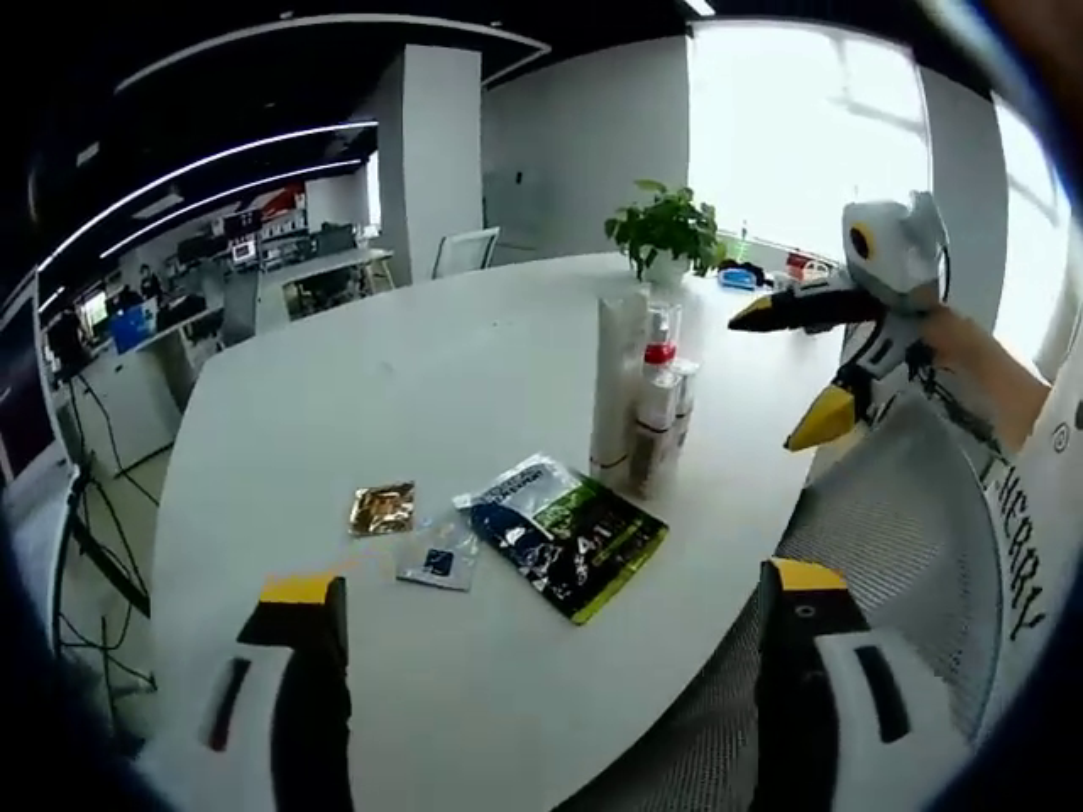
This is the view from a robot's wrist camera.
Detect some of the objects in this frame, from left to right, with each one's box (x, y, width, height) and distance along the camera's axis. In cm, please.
small silver packet: [349, 482, 66, 54]; 30.2 cm
small silver packet: [396, 509, 85, 83]; 26.5 cm
white chair: [433, 227, 66, 52]; 134.9 cm
green potted plant: [604, 179, 120, 107]; 92.0 cm
clear plastic bottle: [643, 301, 39, 76]; 28.4 cm
blue object: [717, 269, 39, 22]; 115.0 cm

